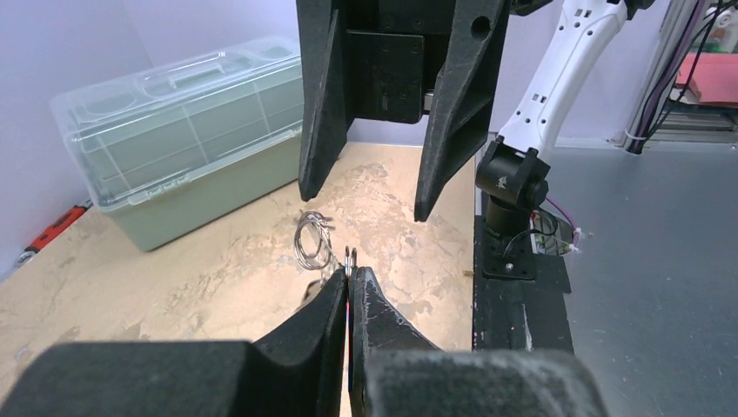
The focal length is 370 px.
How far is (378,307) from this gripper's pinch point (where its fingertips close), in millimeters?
41

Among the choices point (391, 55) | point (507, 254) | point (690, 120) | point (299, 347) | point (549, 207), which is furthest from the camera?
point (690, 120)

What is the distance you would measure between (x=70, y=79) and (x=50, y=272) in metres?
0.361

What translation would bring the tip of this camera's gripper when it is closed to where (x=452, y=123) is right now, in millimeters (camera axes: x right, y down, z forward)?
(40, -60, 3)

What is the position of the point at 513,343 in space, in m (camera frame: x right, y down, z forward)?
(0.163, 0.156, 0.440)

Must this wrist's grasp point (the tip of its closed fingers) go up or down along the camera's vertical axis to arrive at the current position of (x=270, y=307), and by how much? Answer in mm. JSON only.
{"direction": "down", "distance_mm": 106}

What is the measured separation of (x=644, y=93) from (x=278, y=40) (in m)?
0.671

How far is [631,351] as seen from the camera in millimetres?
421

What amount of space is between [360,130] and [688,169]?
2.070 feet

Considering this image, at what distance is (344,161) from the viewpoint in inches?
30.07

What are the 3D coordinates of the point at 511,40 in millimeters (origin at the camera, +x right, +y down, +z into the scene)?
(245, -308, 667)

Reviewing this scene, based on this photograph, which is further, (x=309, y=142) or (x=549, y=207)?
(x=549, y=207)

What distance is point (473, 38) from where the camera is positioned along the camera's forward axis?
0.489 ft

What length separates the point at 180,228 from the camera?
0.604 meters

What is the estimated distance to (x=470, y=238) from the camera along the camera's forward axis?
0.580 m

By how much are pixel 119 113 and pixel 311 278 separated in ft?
1.126

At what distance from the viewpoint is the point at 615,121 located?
0.720 metres

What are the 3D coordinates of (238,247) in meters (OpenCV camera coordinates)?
(-0.216, 0.056, 0.594)

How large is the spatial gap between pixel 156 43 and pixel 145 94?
37.5 centimetres

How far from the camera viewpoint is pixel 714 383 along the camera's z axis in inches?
15.35

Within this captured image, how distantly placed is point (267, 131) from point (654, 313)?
0.602m

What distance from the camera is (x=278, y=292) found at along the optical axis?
52.4 centimetres

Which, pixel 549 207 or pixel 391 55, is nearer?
pixel 391 55

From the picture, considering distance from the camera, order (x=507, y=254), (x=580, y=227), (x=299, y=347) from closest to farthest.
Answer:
(x=299, y=347) → (x=507, y=254) → (x=580, y=227)

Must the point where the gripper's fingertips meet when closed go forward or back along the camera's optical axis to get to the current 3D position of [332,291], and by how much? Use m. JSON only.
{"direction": "back", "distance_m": 0.026}

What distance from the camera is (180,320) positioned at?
498 mm

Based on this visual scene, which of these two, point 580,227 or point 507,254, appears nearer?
point 507,254
